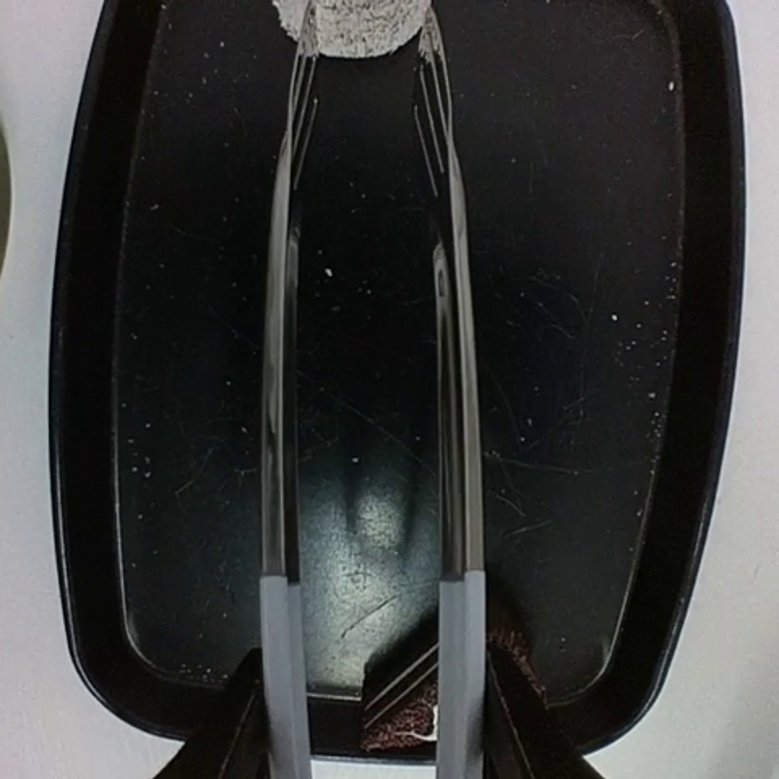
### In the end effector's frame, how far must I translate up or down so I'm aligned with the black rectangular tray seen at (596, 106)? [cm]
Up 10.4 centimetres.

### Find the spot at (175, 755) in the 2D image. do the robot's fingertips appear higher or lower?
Higher.

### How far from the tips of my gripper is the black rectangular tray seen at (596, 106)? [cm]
20.4 centimetres.

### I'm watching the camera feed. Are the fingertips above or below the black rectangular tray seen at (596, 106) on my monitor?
Below.

